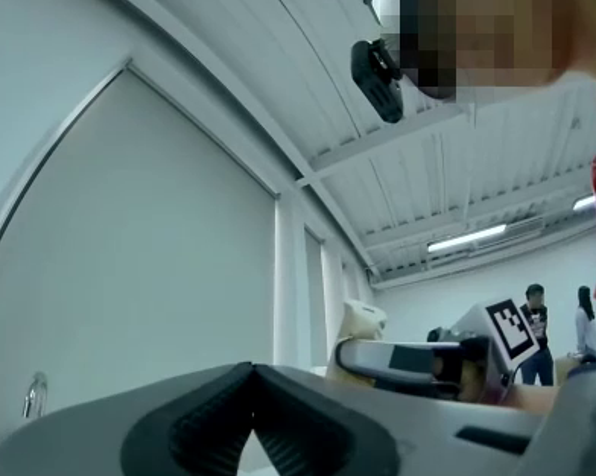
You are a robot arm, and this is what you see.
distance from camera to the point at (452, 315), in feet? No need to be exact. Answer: 11 ft
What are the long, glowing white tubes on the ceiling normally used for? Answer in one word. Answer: Lighting
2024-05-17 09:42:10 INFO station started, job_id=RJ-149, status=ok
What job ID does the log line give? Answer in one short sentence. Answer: The job ID is RJ-149.
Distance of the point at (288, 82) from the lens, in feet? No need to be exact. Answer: 5 ft
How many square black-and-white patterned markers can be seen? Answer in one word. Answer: One
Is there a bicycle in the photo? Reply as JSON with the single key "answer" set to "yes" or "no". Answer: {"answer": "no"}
